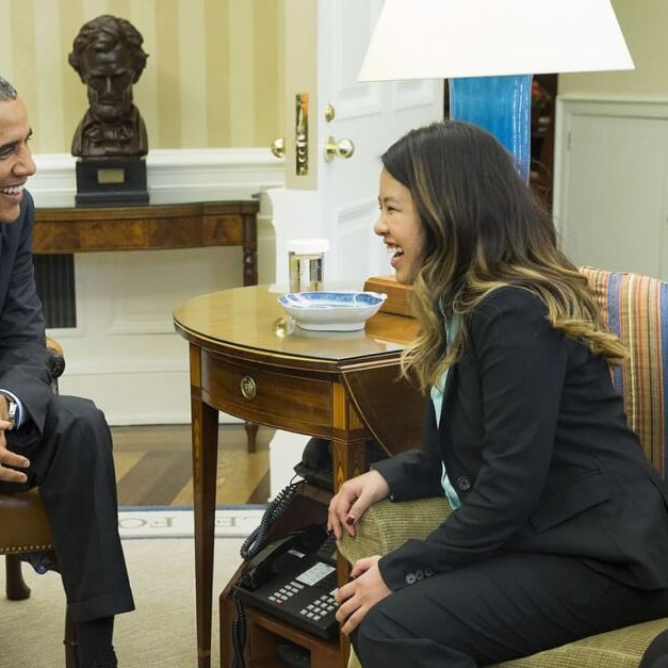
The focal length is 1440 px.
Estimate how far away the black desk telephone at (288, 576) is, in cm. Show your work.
Opposite edges: (320, 525), (320, 638)
Actual size parallel to the image plane ≈ 20.7 cm
Size in pixels = 638 - 525 = 113 px
Distance = focal length · actual size / size in pixels = 1440 · 20.7 / 113 = 263.8 cm
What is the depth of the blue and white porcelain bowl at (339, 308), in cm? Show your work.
Opposite edges: (278, 302), (384, 302)
Actual size parallel to the image plane ≈ 18.0 cm
Size in pixels = 384 - 278 = 106 px
Distance = focal length · actual size / size in pixels = 1440 · 18.0 / 106 = 244.5 cm
